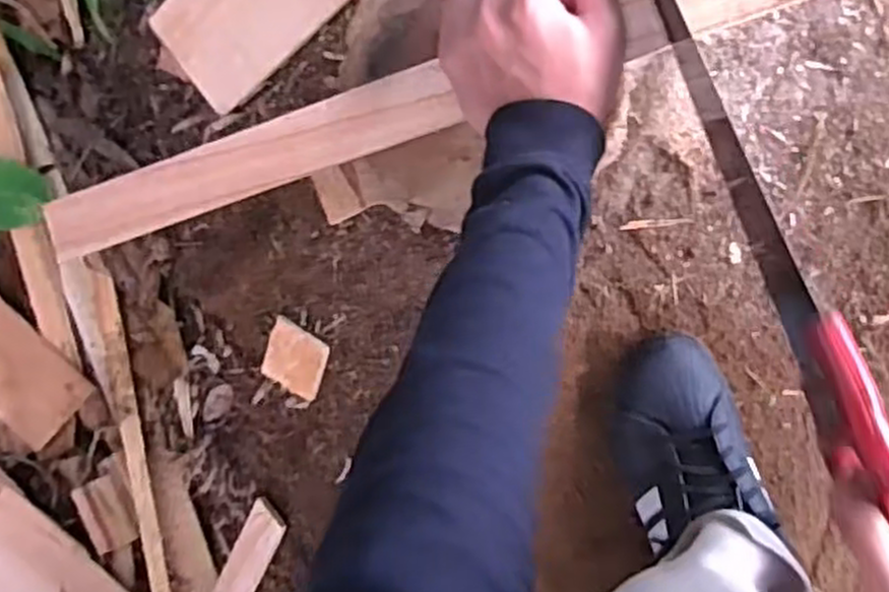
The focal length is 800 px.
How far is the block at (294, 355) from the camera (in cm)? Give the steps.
Opposite edges: (266, 344), (323, 378)
Actual size ≈ 5.8 cm
Apparent size = sqrt((323 - 266)^2 + (378 - 344)^2) = 66 px
Depth = focal length * actual size / apparent size = 800 * 5.8 / 66 = 70.3 cm
